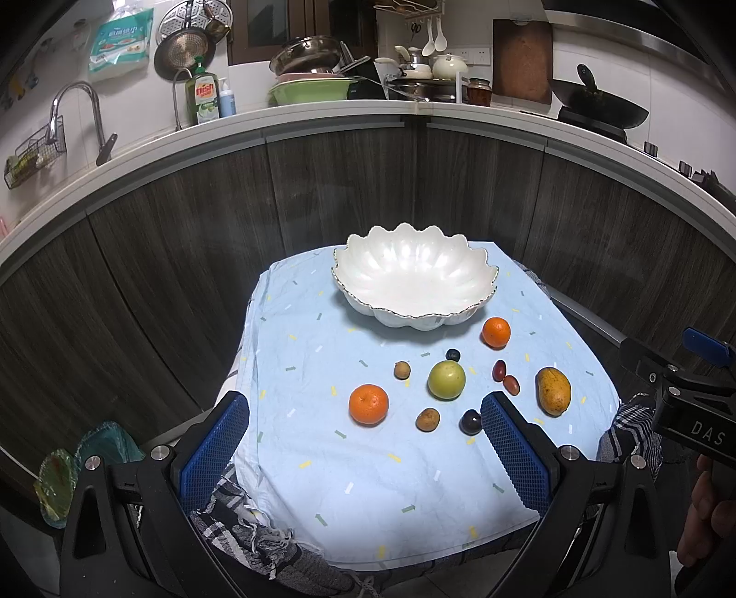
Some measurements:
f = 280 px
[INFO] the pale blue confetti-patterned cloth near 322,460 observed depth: 28.0 cm
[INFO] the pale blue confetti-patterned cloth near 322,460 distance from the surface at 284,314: 25.7 cm
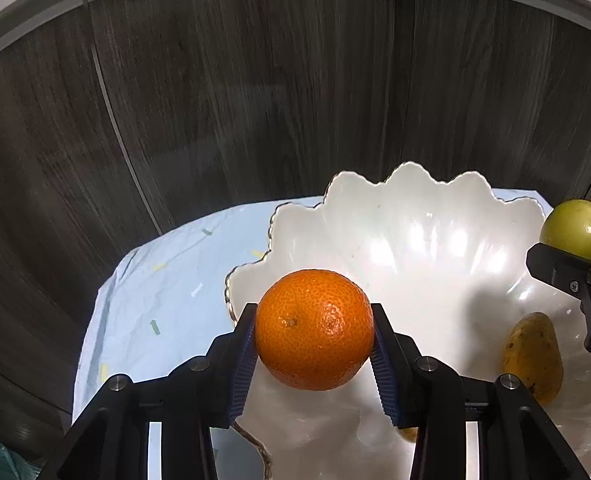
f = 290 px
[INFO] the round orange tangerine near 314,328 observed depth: 8.7 cm
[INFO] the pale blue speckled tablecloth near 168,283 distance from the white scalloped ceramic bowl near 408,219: 21.9 cm
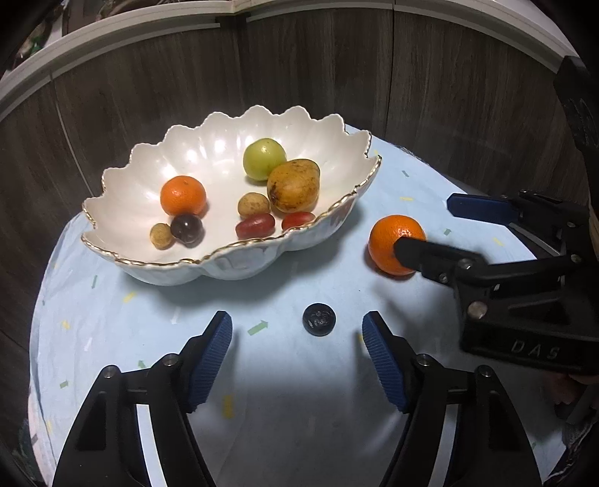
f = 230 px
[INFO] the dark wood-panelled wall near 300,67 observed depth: 36.9 cm
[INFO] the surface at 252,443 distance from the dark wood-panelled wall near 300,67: 57.3 cm
